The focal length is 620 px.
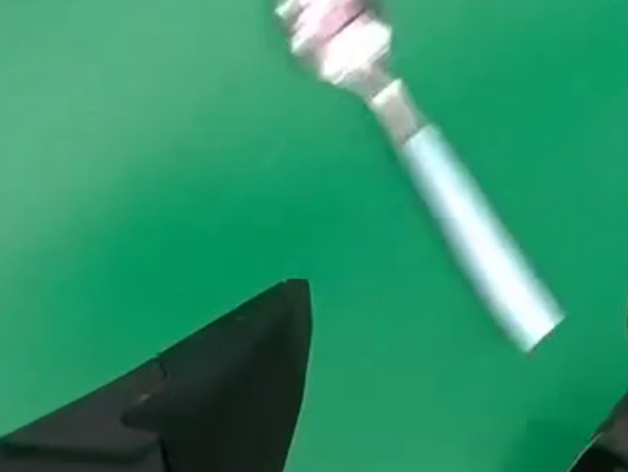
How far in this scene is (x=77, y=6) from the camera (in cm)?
18.8

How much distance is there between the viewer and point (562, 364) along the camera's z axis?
0.778 feet

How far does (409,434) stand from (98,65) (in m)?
0.161

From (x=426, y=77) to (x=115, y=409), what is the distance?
17.4 centimetres

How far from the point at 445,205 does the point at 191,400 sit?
0.159 metres

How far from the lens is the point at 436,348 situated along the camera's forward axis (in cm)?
22.5

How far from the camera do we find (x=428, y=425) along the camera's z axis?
0.228 meters

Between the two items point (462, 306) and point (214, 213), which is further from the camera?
point (462, 306)

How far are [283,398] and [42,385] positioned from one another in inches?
5.15

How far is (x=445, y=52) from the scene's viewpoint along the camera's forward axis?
213 millimetres

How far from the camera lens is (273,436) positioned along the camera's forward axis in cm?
9.1

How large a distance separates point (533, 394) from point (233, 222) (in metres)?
0.133

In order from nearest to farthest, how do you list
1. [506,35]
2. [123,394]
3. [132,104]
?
[123,394], [132,104], [506,35]

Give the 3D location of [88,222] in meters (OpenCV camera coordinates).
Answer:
(-0.066, -0.004, 0.196)

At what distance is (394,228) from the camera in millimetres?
216

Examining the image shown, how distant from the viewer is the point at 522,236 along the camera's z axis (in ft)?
0.746

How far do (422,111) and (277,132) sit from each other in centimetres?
5.2

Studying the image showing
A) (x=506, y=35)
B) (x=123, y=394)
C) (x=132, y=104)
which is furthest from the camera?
(x=506, y=35)

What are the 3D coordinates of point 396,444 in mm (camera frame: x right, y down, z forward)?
(30, 75, 226)

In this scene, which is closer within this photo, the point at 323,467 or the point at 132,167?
the point at 132,167

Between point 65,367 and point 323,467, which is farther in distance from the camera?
point 323,467

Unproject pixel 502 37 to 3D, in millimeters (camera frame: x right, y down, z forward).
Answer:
(70, -73, 217)

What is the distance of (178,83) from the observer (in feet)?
0.645
